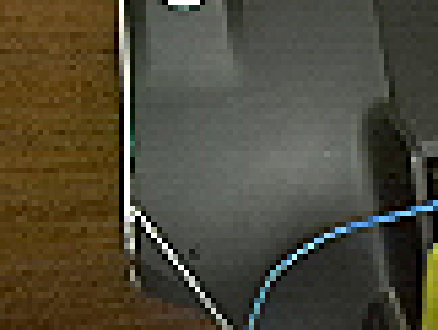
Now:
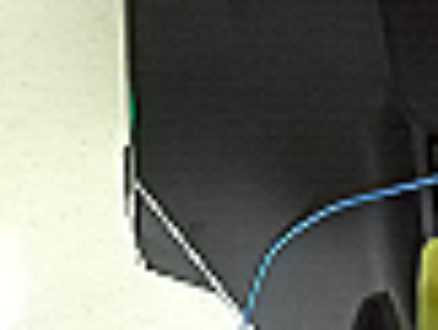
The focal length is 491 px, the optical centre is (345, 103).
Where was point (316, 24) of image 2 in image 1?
[314, 46]
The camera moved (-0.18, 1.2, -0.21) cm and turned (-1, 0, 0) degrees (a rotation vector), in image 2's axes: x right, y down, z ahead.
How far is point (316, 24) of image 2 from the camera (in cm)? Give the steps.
In image 1: (314, 46)
Lens distortion: small
With the camera's turn undone = (314, 46) rotated by (1, 0, 0) degrees = (314, 37)
Shift in y = 37 − 24 = 13 px
Pixels from centre = 37 − 103 = -66 px
Depth = (focal length × move down − pixels from centre × move ahead) / shift = (491 × 1.2 − (-66) × (-0.21)) / 13 = (589.2 − 13.86) / 13 = 575.34 / 13 = 44.3 cm
